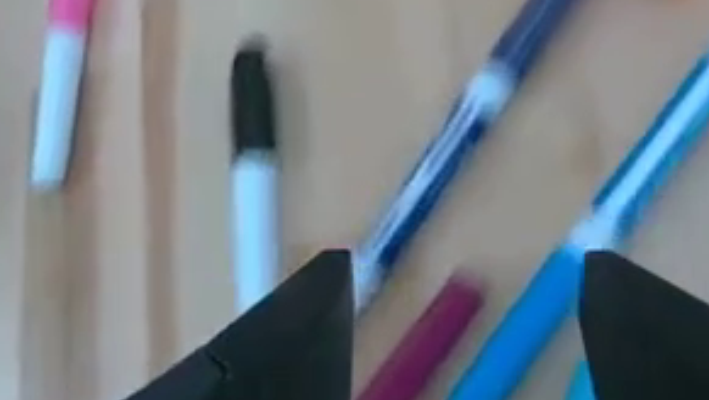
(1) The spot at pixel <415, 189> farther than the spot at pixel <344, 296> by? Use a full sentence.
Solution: Relative to the camera, the spot at pixel <415, 189> is deeper than the spot at pixel <344, 296> by 10.8 centimeters.
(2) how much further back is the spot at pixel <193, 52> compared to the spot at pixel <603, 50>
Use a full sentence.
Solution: From the camera, the spot at pixel <193, 52> is more distant than the spot at pixel <603, 50> by 4.6 centimeters.
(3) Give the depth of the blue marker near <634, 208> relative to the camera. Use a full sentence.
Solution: In this image, the depth of the blue marker near <634, 208> is roughly 18.1 centimeters.
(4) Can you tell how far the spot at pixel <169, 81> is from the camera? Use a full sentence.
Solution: In this image, the depth of the spot at pixel <169, 81> is roughly 24.9 centimeters.
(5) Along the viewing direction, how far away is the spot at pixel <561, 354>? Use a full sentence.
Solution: Relative to the camera, the spot at pixel <561, 354> sits at a depth of 18.7 centimeters.
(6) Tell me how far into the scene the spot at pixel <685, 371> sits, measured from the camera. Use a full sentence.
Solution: Looking through the camera, the spot at pixel <685, 371> is about 7.5 centimeters away.
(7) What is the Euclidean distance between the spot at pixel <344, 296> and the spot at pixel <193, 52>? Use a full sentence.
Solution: Between the spot at pixel <344, 296> and the spot at pixel <193, 52>, the distance is 17.3 centimeters.
